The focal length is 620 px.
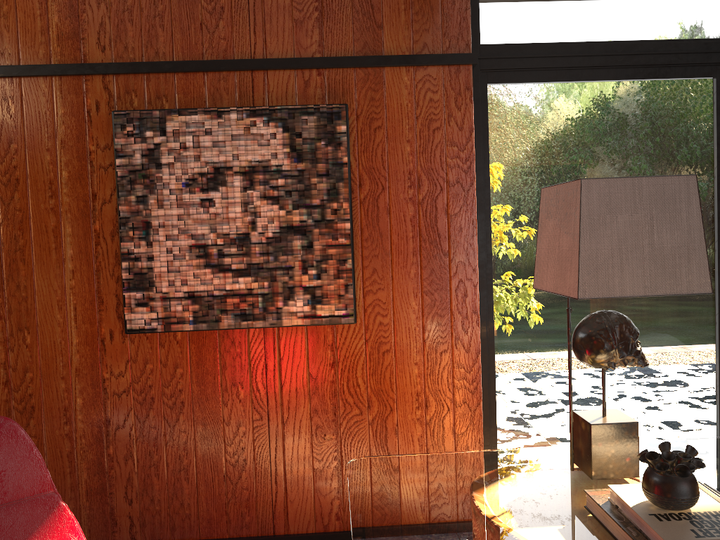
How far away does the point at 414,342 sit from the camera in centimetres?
256

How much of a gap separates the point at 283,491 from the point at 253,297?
0.82 m

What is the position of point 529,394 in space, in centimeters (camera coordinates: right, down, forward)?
(73, 54, 268)

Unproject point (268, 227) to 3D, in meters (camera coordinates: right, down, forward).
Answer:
(-0.36, -0.17, 2.45)

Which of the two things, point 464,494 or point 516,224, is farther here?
point 516,224

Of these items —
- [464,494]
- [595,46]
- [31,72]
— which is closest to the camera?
[464,494]

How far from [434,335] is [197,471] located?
112 centimetres

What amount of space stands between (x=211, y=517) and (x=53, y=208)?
1401 millimetres

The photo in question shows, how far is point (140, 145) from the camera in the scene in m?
2.40

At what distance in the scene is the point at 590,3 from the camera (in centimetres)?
261

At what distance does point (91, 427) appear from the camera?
2517 mm

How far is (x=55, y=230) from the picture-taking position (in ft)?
8.11

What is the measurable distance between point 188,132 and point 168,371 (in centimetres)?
95

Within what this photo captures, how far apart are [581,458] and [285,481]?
4.48ft

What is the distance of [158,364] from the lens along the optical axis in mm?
2517

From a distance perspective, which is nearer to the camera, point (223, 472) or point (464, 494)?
point (464, 494)

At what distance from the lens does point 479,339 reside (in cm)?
257

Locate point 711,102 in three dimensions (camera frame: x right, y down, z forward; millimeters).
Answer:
(1492, -713, 2649)

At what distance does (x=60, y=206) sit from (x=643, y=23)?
2.51 metres

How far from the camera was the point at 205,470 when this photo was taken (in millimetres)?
2547

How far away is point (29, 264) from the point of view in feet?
8.12

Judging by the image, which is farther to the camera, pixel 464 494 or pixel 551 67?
pixel 551 67

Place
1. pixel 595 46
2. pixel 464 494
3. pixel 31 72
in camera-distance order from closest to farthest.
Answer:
pixel 464 494
pixel 31 72
pixel 595 46
